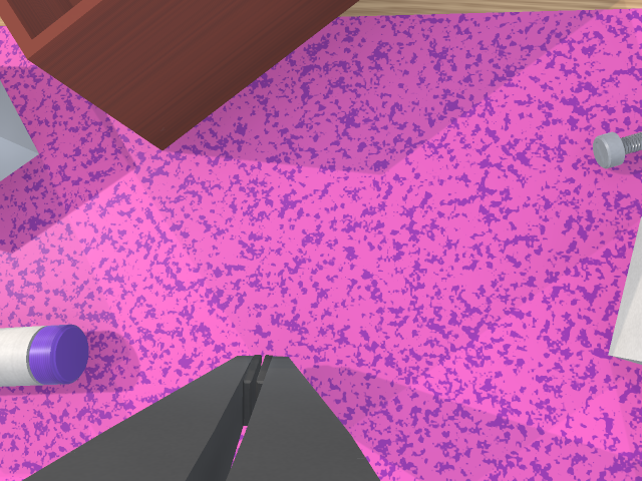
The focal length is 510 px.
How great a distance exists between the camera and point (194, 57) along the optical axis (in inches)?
5.54

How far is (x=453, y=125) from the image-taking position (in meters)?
0.155

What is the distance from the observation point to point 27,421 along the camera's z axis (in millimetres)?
164

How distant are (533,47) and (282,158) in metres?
0.084

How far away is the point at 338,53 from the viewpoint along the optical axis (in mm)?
165

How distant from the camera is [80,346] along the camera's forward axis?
6.24 inches

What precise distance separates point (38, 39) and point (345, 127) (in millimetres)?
86

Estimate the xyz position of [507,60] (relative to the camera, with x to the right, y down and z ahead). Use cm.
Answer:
(5.7, -5.5, 15.5)

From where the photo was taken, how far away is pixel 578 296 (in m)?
0.142

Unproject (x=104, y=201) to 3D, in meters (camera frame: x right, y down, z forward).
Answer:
(-0.073, -0.013, 0.171)

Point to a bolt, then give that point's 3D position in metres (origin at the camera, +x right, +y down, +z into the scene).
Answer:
[615,148], at (0.080, -0.025, 0.137)

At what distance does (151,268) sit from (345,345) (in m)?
0.067

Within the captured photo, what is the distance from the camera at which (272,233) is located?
0.159 m

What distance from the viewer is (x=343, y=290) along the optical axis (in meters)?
0.153

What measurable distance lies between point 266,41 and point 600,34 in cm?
10.0
